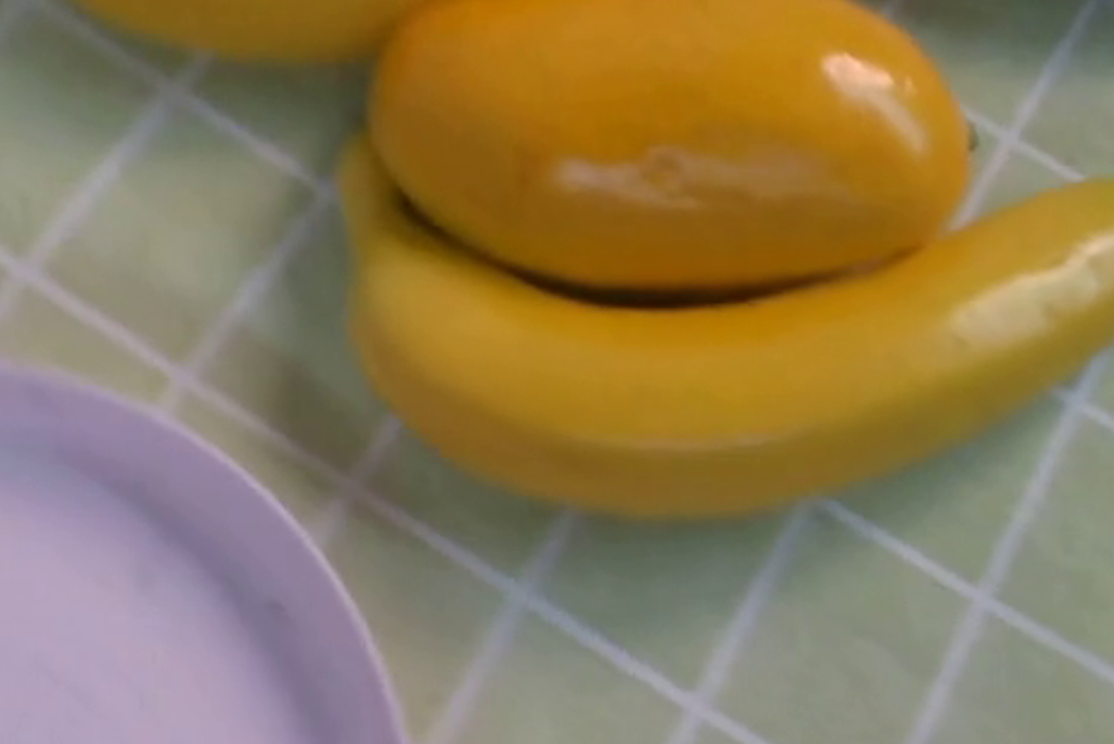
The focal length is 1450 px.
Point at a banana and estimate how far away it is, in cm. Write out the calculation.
Position in the image: (691, 412)
Edges: (353, 323), (1088, 356)
Apparent size = sqrt((1088 - 353)^2 + (356 - 323)^2) = 736 px
Physical size ≈ 14.2 cm
Depth = focal length * physical size / apparent size = 1450 * 14.2 / 736 = 28.0 cm
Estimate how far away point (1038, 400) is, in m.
0.305
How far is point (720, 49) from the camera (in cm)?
27.1
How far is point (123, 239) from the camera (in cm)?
29.9
